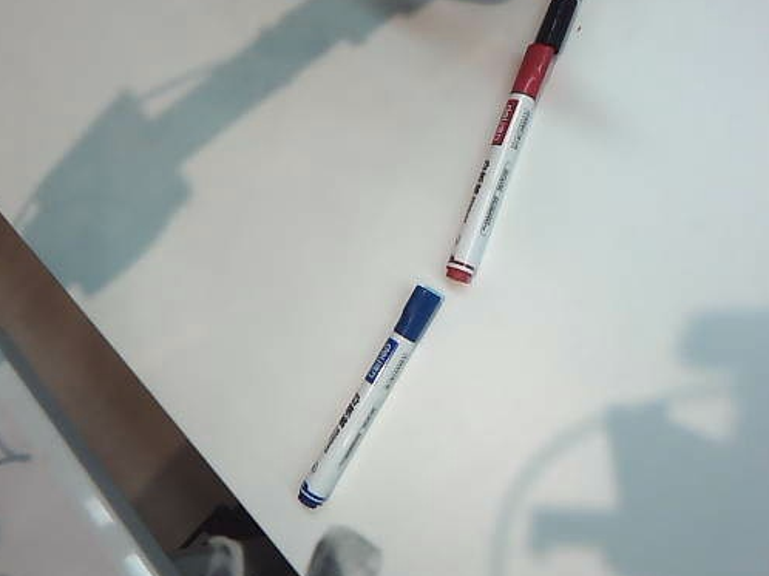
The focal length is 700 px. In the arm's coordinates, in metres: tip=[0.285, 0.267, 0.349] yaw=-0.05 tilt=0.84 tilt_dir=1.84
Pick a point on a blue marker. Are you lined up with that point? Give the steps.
Blue marker: at (419, 312)
Spot straight below the gripper: (527, 471)
Error right in the picture: about -0.055 m
Error up in the picture: about 0.086 m
Picture right, in the arm's axes = (cos(yaw), sin(yaw)) = (cos(-0.05), sin(-0.05)) = (0.999, -0.050)
Picture up, in the arm's axes = (-sin(yaw), cos(yaw)) = (0.050, 0.999)
Move = error right * picture right + error up * picture up = -0.055 * (0.999, -0.050) + 0.086 * (0.050, 0.999) = (-0.051, 0.089) m
Goal = tip + move = (0.285, 0.267) + (-0.051, 0.089) = (0.234, 0.356) m
Distance to move = sqrt((-0.051)^2 + 0.089^2) = 0.103 m
Lined up (within 0.02 m)? 0.103 >= 0.02, so no
